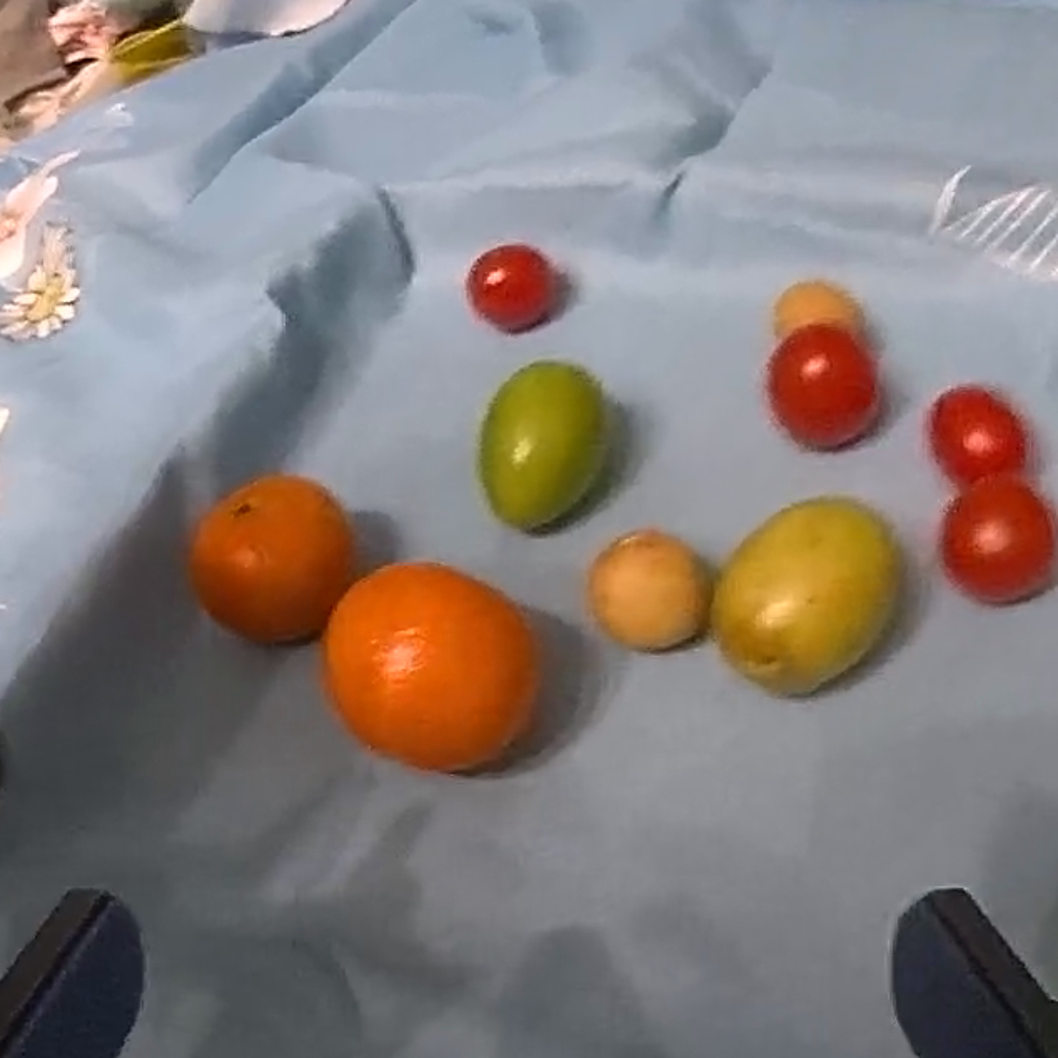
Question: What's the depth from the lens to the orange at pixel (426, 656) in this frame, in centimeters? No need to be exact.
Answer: The orange at pixel (426, 656) sits about 20 centimeters away.

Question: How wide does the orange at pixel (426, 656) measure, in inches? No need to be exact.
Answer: Approximately 2 inches.

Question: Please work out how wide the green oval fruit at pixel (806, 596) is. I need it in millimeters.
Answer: About 43 millimeters.

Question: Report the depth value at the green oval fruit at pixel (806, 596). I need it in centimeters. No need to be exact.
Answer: 20 centimeters from the camera.

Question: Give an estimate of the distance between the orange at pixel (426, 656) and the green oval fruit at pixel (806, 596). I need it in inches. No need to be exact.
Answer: ~3 inches

